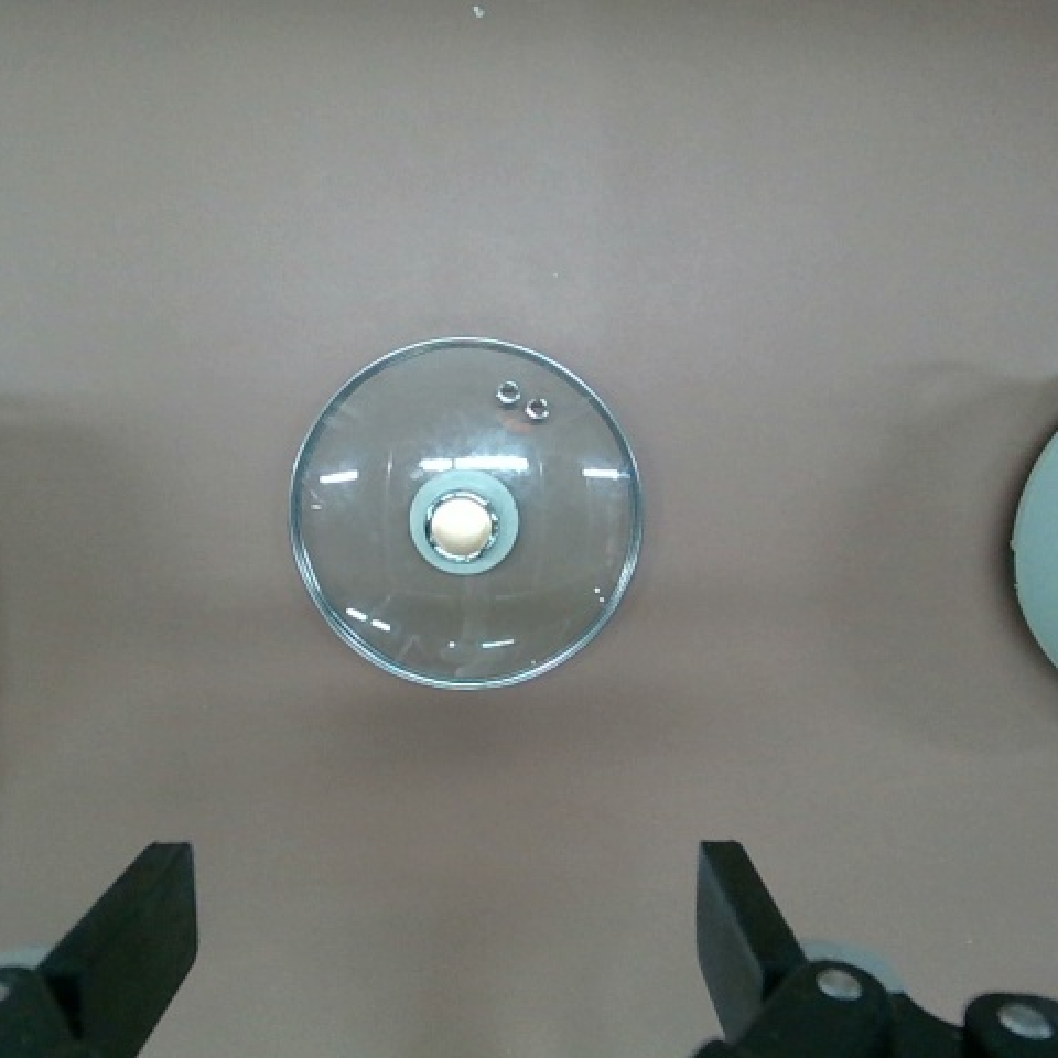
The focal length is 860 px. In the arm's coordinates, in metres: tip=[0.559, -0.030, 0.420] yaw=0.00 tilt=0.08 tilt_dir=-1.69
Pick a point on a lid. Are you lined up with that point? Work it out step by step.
Lid: pixel (468, 501)
Spot straight below the gripper: (492, 533)
Gap right in the picture: about -0.015 m
Gap up in the picture: about 0.021 m
Picture right, in the arm's axes = (cos(yaw), sin(yaw)) = (cos(0.00), sin(0.00)) = (1.000, 0.000)
Picture up, in the arm's axes = (-sin(yaw), cos(yaw)) = (0.000, 1.000)
Move = gap right * picture right + gap up * picture up = -0.015 * (1.000, 0.000) + 0.021 * (0.000, 1.000) = (-0.015, 0.021) m
New position = tip + move = (0.559, -0.030) + (-0.015, 0.021) = (0.544, -0.009) m
Distance to move = sqrt((-0.015)^2 + 0.021^2) = 0.026 m
Lined up (within 0.02 m)? 0.026 >= 0.02, so no
